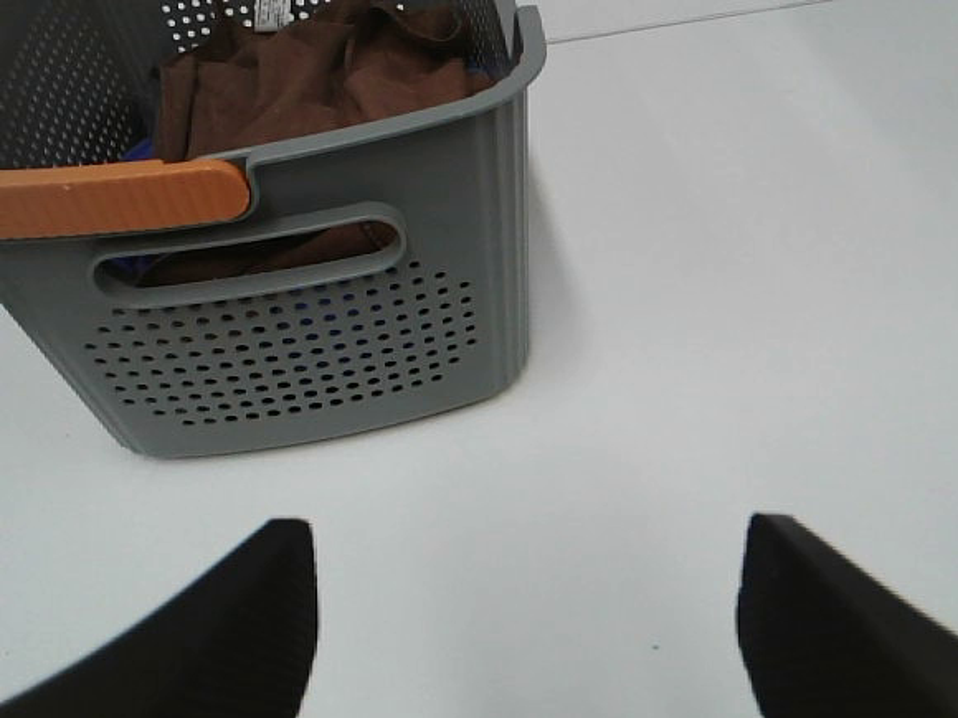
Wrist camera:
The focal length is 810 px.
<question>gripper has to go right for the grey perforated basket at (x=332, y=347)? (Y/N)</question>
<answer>N.</answer>
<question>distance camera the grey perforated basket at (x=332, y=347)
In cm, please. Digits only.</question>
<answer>37.7</answer>
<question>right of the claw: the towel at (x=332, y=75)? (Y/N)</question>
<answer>N.</answer>
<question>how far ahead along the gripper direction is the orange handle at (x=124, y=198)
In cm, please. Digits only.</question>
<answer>18.7</answer>
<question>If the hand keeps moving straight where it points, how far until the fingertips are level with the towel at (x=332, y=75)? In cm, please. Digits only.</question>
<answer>42.6</answer>
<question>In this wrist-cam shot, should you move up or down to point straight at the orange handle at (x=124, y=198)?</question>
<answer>up</answer>
